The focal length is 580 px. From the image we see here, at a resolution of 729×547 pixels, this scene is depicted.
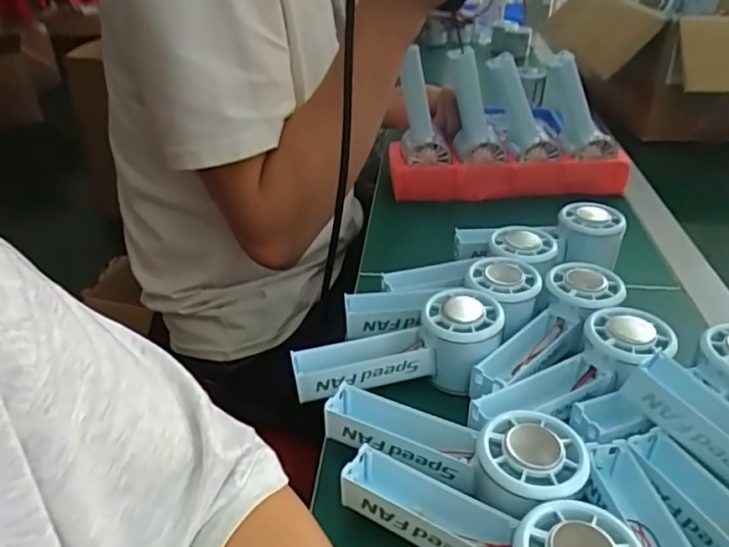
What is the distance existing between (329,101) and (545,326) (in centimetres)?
24.8

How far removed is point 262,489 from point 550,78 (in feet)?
2.63

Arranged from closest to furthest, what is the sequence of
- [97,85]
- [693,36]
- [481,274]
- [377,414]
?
[377,414] < [481,274] < [693,36] < [97,85]

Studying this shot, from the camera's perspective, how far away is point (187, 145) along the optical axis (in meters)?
0.48

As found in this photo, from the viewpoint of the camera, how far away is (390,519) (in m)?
0.31

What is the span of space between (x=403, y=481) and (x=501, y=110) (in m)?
0.69

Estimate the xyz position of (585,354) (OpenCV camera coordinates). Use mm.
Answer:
(149, 55, 395)

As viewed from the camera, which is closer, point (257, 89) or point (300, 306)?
point (257, 89)

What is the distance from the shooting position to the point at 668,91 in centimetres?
75.5

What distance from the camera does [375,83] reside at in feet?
2.15

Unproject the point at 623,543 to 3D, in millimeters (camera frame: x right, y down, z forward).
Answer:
(119, 123, 267)

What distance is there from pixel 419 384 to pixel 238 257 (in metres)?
0.30

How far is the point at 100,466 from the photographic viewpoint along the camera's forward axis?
0.767 ft

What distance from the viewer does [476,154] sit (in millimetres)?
681

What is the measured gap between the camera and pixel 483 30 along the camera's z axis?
1396 mm

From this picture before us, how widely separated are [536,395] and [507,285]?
0.09 m

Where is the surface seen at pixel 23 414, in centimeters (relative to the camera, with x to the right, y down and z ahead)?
(-11.8, 4.8, 20.1)

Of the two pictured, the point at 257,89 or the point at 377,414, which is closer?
the point at 377,414

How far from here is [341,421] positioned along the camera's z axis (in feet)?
1.18

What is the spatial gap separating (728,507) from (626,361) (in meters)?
0.10

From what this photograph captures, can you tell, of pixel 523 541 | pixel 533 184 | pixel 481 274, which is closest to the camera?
pixel 523 541

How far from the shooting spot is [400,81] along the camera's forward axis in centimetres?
72.3

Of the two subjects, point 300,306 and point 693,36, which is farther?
point 693,36
